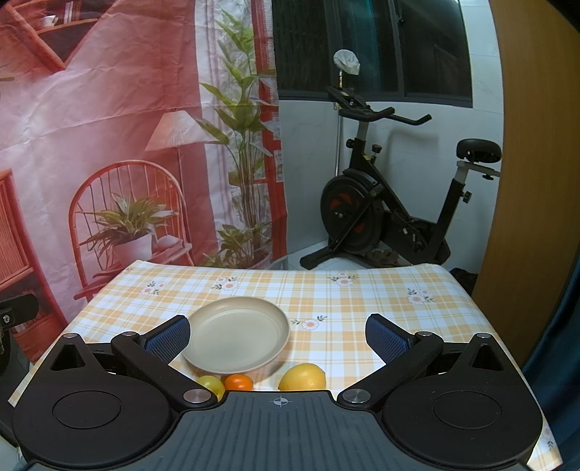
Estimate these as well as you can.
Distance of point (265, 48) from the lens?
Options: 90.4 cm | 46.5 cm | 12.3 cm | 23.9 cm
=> 90.4 cm
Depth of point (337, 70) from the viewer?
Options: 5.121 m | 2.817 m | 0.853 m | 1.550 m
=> 1.550 m
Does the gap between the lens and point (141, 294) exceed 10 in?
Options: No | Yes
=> Yes
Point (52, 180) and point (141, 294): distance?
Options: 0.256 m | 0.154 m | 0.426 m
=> 0.426 m
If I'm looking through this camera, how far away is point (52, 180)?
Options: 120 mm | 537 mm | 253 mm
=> 537 mm
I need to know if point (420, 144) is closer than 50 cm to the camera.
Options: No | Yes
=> No
